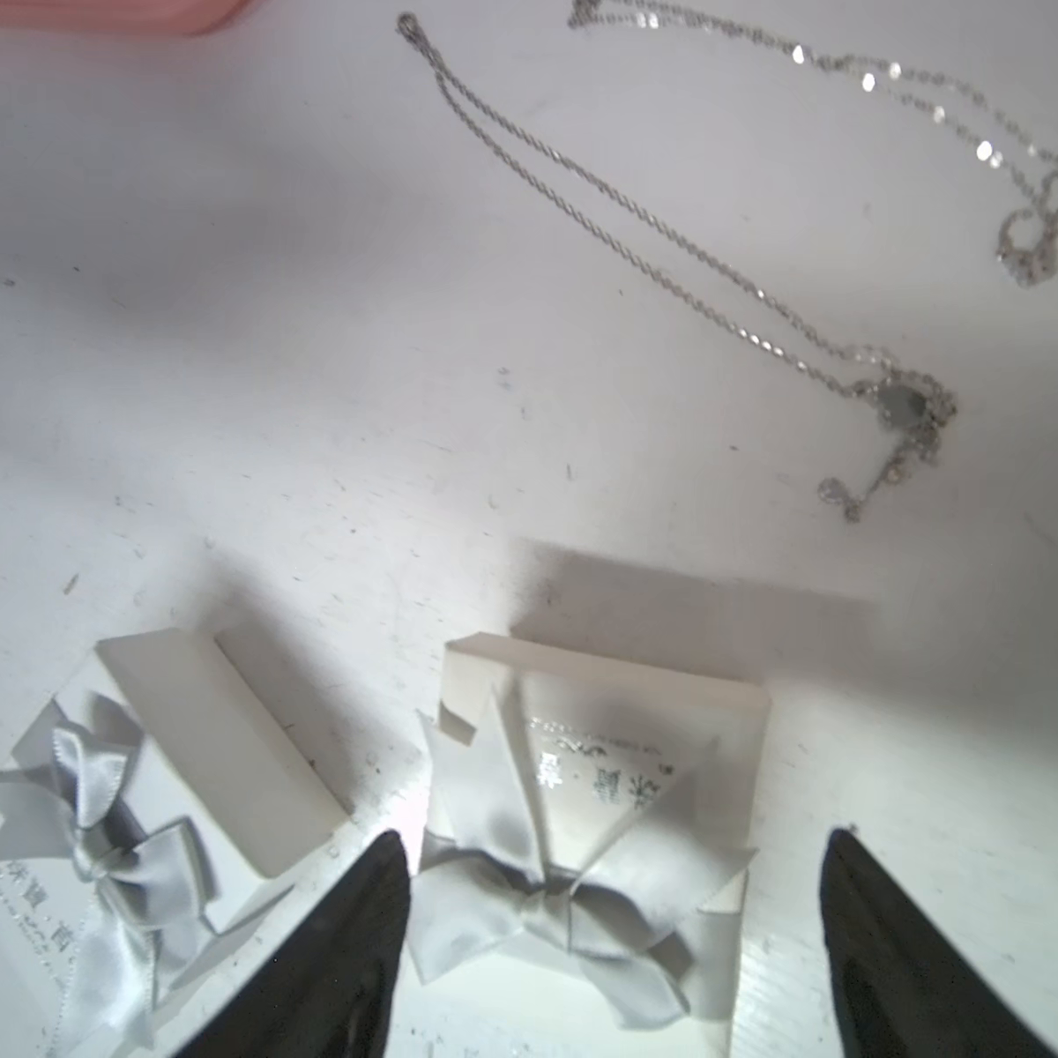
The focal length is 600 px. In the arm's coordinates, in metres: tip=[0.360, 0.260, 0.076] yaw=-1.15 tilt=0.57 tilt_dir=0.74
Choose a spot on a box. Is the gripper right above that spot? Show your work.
Box: at (158, 692)
Spot straight below the gripper: (647, 793)
Offset right in the picture ≈ -0.129 m
Offset up in the picture ≈ 0.012 m
Picture right, in the arm's axes = (cos(yaw), sin(yaw)) = (cos(-1.15), sin(-1.15)) = (0.408, -0.913)
Picture up, in the arm's axes = (-sin(yaw), cos(yaw)) = (0.913, 0.408)
Move = offset right * picture right + offset up * picture up = -0.129 * (0.408, -0.913) + 0.012 * (0.913, 0.408) = (-0.042, 0.123) m
Target = tip + move = (0.360, 0.260) + (-0.042, 0.123) = (0.318, 0.383) m
Distance to move = sqrt((-0.042)^2 + 0.123^2) = 0.130 m
Lined up (within 0.02 m)? 0.130 >= 0.02, so no
